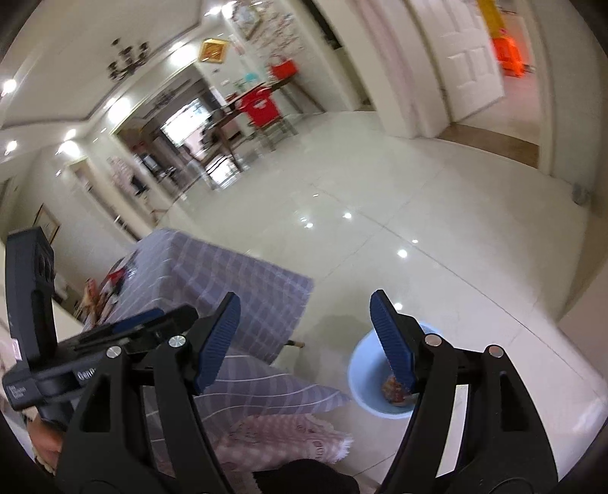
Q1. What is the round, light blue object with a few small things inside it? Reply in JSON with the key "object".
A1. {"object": "basin"}

Q2. How far is the point at (173,125) from where the picture was taken?
A2. 4.18 meters

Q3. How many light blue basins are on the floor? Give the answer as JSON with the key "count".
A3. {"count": 1}

Q4. am i right that the point at (236,186) is further from camera than the spot at (367,374)
Write 1 for yes and 0 for no.
A4. 1

Q5. So how far away from us is the point at (174,181) in this picture?
A5. 4.36 meters

Q6. Tell me the distance between the spot at (367,374) and the point at (236,186).
A6. 2.48 meters

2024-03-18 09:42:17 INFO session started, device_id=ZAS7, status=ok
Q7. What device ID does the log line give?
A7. The device ID is ZAS7.

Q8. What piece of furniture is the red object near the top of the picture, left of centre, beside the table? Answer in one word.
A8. chair

